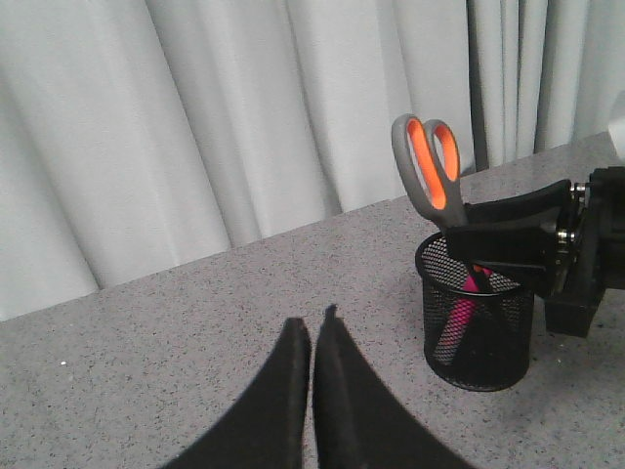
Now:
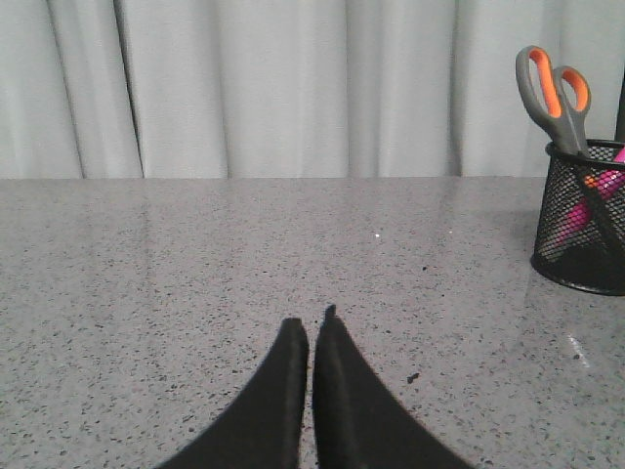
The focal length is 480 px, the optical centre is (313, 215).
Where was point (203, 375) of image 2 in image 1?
out of view
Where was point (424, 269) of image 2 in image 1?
hidden
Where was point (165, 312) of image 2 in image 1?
out of view
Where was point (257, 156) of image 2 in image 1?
[123, 252]
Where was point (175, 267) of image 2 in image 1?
out of view
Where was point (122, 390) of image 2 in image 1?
out of view
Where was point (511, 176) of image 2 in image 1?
[387, 199]
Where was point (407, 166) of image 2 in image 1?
[287, 218]
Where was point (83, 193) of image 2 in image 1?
out of view
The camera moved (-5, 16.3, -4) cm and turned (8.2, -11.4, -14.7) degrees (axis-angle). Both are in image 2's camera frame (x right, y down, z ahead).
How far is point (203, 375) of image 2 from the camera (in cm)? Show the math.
In image 1: out of view, so can't triangulate
Depth ≈ 26.0 cm
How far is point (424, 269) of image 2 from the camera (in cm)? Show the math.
In image 1: hidden, so can't triangulate
Depth ≈ 38.7 cm
